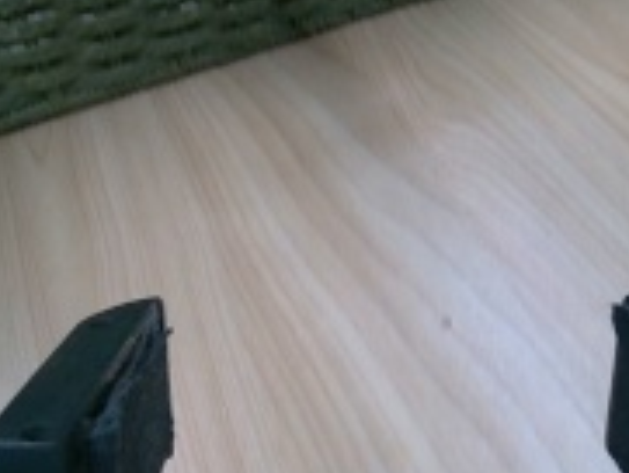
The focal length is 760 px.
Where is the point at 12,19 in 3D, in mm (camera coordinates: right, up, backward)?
(-110, 79, -284)

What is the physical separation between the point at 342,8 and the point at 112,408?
0.284 m

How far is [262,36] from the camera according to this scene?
327 millimetres

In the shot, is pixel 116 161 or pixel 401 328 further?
pixel 116 161

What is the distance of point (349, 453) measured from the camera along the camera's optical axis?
0.211m

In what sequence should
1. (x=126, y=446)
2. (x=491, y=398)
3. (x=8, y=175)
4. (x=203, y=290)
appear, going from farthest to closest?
(x=8, y=175), (x=203, y=290), (x=491, y=398), (x=126, y=446)

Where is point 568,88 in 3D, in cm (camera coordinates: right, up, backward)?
(10.1, 5.8, -30.4)

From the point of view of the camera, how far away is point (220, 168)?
289 mm

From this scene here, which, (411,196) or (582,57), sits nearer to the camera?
(411,196)

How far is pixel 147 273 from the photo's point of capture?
0.852 feet

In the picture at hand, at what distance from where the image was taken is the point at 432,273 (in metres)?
0.250

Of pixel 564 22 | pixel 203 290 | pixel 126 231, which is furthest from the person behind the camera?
pixel 564 22

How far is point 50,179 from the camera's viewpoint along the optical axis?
29.3 centimetres

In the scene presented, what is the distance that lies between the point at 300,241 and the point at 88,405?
19.2 cm

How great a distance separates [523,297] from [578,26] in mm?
149

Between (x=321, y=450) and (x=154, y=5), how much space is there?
0.185m

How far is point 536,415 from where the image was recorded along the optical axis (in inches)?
8.42

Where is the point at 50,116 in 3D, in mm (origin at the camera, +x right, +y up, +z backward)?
(-108, 48, -313)

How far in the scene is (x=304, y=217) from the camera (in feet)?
0.888

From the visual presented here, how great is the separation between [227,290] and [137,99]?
0.110 meters

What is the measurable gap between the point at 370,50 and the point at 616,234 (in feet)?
0.439

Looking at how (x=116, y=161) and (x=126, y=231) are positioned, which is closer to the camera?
(x=126, y=231)

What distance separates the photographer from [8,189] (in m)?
0.291
